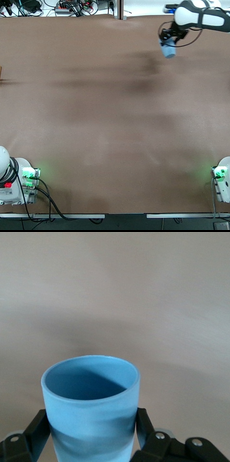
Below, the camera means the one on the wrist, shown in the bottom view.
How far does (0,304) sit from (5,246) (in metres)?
0.093

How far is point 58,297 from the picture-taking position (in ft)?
0.947

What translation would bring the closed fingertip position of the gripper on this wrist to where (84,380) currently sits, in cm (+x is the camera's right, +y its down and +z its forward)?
(-1.0, -2.9, 1.3)

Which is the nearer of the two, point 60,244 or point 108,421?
point 108,421

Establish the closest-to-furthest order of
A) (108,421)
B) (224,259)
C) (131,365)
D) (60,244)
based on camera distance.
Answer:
1. (108,421)
2. (131,365)
3. (224,259)
4. (60,244)

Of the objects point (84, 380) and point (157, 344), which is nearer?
point (84, 380)

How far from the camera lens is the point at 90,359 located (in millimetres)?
168

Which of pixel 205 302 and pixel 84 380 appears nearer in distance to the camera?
pixel 84 380

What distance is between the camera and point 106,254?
272 mm

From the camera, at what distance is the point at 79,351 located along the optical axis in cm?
29.3

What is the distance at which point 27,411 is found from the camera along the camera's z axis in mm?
318

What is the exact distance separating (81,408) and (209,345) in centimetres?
21.8

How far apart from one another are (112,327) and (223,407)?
19.6 centimetres

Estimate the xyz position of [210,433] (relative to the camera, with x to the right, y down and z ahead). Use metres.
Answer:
(0.139, 0.127, 0.276)

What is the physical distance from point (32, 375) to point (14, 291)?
0.143m

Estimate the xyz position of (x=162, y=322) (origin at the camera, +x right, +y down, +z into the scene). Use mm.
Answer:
(68, -36, 270)

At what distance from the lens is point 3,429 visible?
32.9 centimetres

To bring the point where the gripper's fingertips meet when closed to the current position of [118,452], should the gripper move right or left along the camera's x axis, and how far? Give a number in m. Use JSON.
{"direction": "right", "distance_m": 0.022}

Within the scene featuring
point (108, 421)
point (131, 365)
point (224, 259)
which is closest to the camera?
point (108, 421)

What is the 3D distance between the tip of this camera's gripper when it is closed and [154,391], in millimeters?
143

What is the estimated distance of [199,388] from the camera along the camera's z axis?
0.894 feet

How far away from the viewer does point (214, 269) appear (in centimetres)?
25.4

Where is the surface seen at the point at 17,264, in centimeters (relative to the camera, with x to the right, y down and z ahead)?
(-15.8, -13.4, 29.1)

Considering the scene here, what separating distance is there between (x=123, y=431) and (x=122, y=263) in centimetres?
22.9

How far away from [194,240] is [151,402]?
236 mm

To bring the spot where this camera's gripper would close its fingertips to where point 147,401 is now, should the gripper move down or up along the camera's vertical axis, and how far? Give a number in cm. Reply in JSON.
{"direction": "down", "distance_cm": 2.3}

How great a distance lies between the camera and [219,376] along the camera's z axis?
26.7 centimetres
